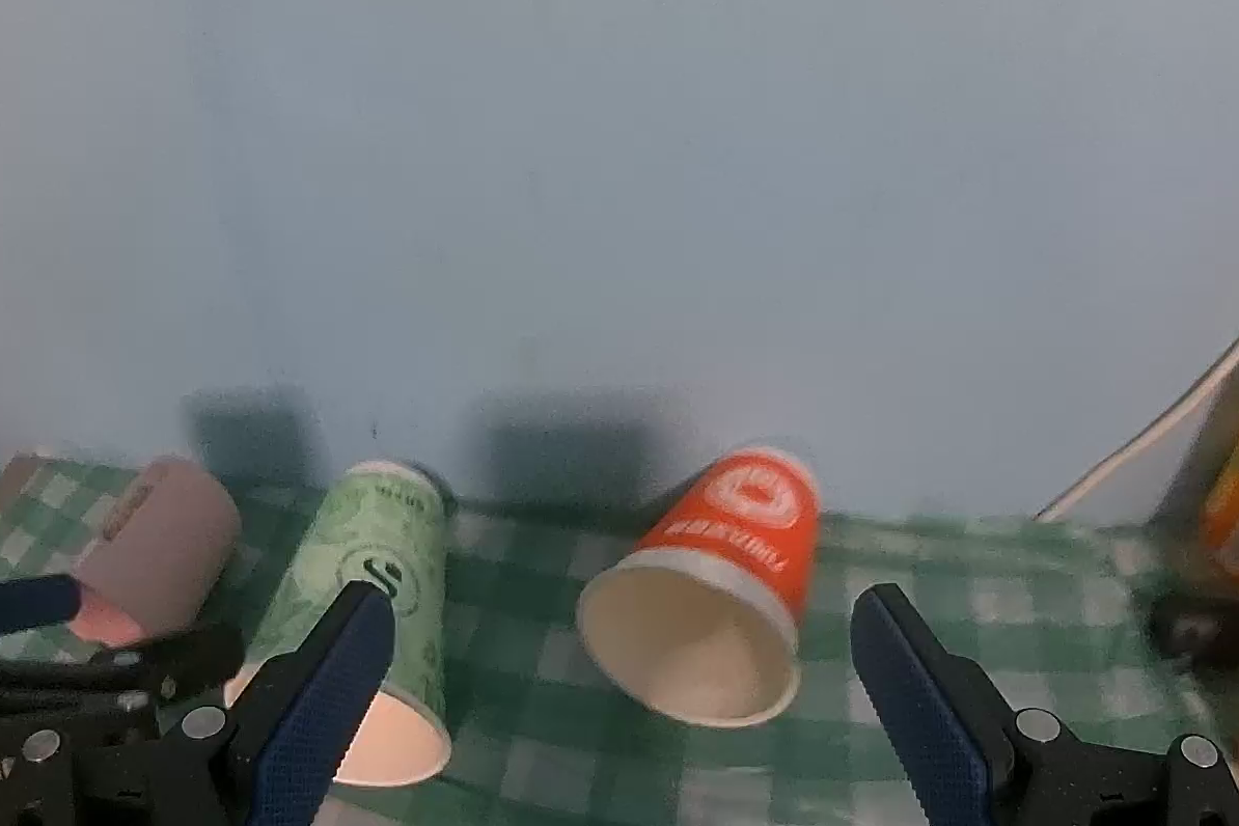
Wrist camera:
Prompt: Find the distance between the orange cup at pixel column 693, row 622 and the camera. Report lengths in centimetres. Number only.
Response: 27.4

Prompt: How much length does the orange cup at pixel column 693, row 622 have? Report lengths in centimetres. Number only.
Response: 10.7

